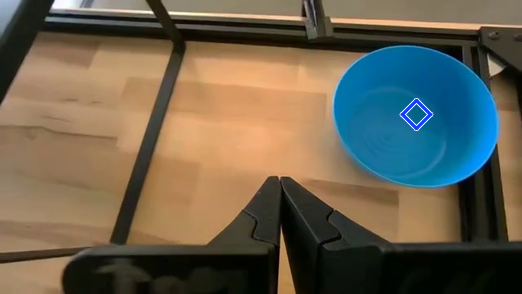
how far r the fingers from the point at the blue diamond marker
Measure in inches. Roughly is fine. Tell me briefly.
The point at the blue diamond marker lies roughly 8 inches from the fingertips.
